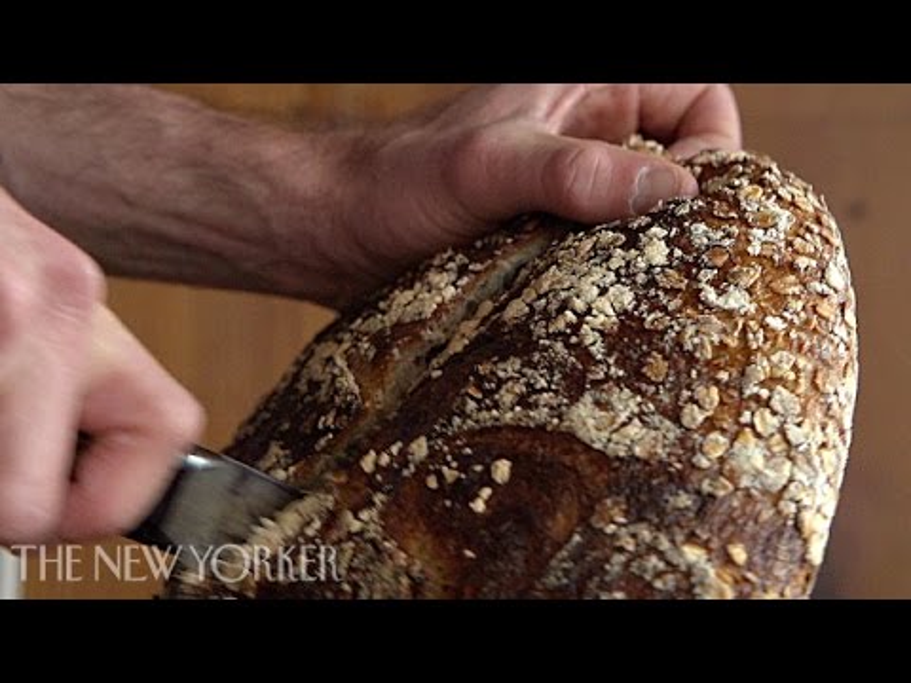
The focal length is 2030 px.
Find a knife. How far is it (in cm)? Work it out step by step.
Pixel: (211, 503)
Edges: (128, 534), (300, 492)
Size in the image = √((300 − 128)² + (534 − 492)²) = 177 px
Physical size ≈ 6.2 cm
Distance from the camera = focal length × physical size ÷ size in the image = 2030 × 6.2 ÷ 177 = 71.1 cm
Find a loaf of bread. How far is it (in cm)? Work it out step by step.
Pixel: (581, 408)
Edges: (177, 585), (855, 329)
Size in the image = √((855 − 177)² + (585 − 329)²) = 725 px
Physical size ≈ 25.3 cm
Distance from the camera = focal length × physical size ÷ size in the image = 2030 × 25.3 ÷ 725 = 70.8 cm
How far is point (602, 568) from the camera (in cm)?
67.7
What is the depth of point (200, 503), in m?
0.706
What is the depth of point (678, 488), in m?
0.681
